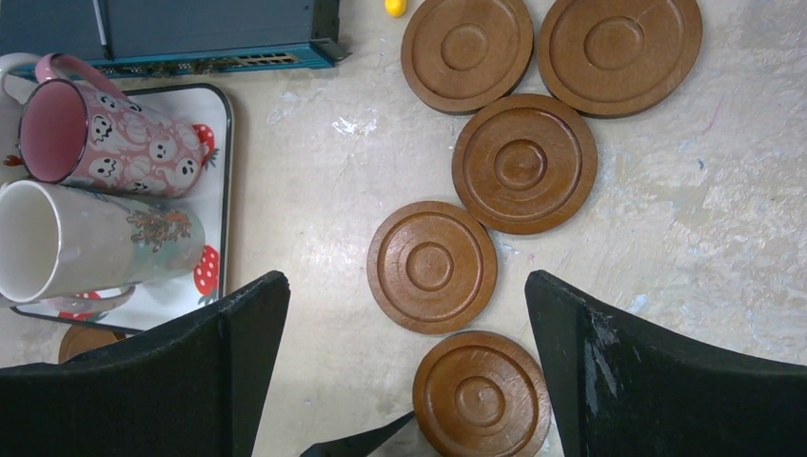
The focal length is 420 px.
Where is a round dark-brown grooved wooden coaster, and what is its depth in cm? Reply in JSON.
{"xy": [432, 252], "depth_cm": 34.2}
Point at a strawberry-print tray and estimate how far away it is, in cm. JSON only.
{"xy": [194, 104], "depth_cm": 43.0}
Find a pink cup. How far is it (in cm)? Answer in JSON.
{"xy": [99, 143], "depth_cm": 32.6}
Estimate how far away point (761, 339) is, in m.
0.273
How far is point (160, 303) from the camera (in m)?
0.445
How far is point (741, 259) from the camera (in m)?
0.278
